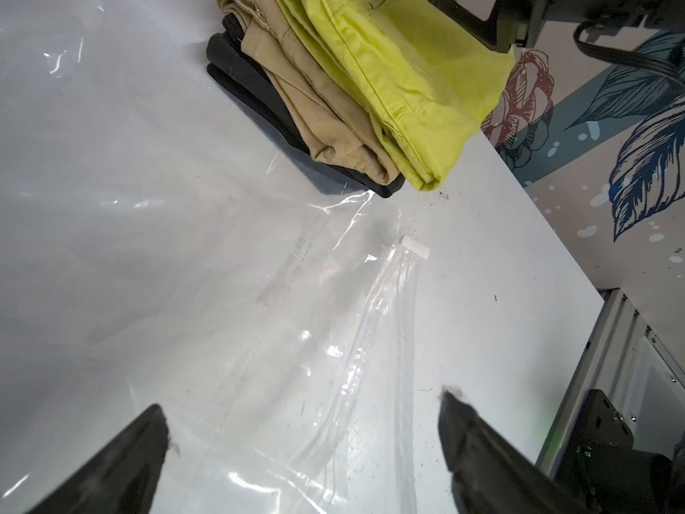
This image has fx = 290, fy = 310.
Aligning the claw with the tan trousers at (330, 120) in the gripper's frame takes 0.026 meters right and 0.067 meters up.
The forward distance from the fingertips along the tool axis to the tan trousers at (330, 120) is 0.253 meters.
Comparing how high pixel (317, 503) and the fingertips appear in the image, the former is lower.
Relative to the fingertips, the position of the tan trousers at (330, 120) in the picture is higher.
